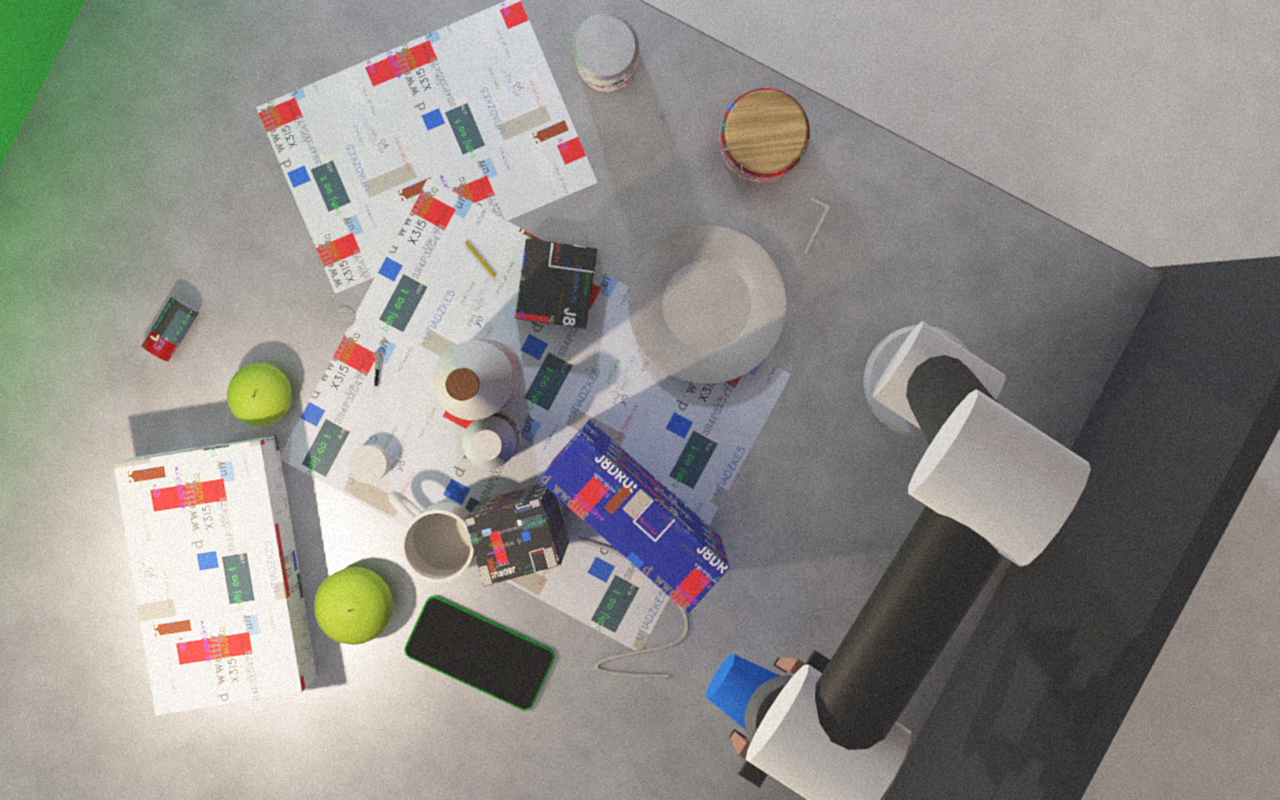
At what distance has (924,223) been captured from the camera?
89.94 inches

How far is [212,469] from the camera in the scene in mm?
2200

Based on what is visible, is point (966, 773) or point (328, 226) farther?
point (328, 226)

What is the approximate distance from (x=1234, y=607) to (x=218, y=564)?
1.428 metres

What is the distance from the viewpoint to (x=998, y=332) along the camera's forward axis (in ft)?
7.508

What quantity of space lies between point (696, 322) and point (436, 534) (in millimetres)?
351

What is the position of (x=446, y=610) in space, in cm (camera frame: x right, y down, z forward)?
(-20.2, 22.0, 229.6)

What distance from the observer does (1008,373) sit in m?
2.290

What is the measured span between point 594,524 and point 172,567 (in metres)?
0.471

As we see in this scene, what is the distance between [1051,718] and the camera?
1836 millimetres

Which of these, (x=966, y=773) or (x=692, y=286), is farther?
(x=692, y=286)

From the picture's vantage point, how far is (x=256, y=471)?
2.200m

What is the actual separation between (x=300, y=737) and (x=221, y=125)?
25.45 inches

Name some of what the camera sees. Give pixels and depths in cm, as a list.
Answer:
- can (606, 52): 215.8 cm
- cylinder (369, 463): 226.7 cm

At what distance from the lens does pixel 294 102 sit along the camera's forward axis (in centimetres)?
228.4

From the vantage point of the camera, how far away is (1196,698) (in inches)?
115.95

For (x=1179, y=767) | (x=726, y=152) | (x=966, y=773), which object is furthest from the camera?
(x=1179, y=767)

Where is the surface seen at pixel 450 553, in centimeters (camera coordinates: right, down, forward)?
(-19.8, 16.1, 229.8)
